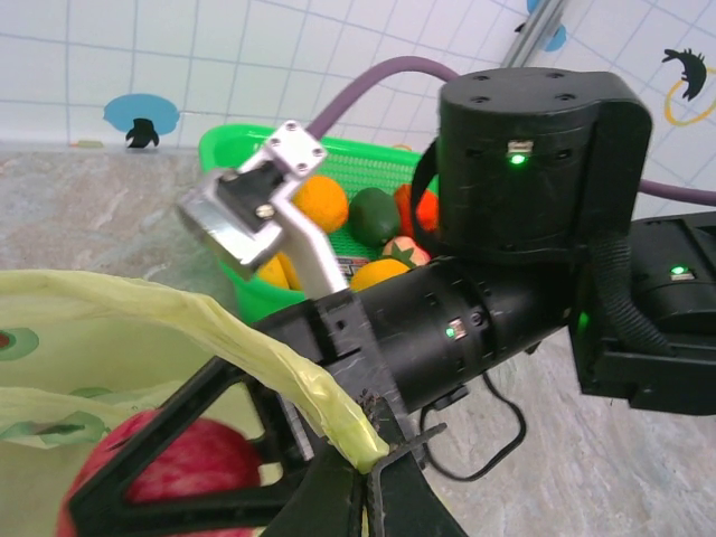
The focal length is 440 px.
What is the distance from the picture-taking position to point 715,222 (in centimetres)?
18.5

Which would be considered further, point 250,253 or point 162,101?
point 162,101

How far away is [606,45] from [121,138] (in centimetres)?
76.0

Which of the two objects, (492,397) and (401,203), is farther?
(401,203)

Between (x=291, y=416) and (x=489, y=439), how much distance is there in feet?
1.161

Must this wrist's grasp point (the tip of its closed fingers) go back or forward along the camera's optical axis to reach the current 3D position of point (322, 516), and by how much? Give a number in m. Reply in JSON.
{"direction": "back", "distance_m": 0.041}

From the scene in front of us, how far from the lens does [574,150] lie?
14.1 cm

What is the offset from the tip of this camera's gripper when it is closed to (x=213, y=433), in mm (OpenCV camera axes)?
(-50, 22, 52)

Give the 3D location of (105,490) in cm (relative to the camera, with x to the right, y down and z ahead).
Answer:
(-7.4, 6.5, 12.8)

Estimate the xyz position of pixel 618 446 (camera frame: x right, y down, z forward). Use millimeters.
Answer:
(295, 199, 490)

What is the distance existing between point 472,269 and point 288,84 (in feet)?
1.816

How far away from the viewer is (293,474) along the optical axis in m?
0.136

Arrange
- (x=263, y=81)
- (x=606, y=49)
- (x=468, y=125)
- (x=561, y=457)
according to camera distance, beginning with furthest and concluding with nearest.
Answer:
(x=606, y=49), (x=263, y=81), (x=561, y=457), (x=468, y=125)

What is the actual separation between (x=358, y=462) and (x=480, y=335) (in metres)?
0.114

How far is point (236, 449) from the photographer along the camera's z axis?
0.149m

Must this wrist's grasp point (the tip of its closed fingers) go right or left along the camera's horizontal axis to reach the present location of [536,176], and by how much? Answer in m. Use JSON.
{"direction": "right", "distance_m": 0.059}

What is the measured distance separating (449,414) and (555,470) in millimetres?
121

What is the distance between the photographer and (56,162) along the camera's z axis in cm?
48.7

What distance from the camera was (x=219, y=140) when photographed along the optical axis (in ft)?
1.529

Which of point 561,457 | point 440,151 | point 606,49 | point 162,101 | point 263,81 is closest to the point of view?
point 440,151

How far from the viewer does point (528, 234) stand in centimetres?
16.0

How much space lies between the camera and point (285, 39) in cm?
58.8

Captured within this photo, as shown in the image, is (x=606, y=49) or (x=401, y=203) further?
(x=606, y=49)

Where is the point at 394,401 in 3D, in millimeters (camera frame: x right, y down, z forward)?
(12, 41, 138)

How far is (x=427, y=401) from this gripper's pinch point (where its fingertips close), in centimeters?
8.0

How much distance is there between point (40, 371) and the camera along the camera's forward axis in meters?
0.287

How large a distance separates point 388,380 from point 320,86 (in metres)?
0.620
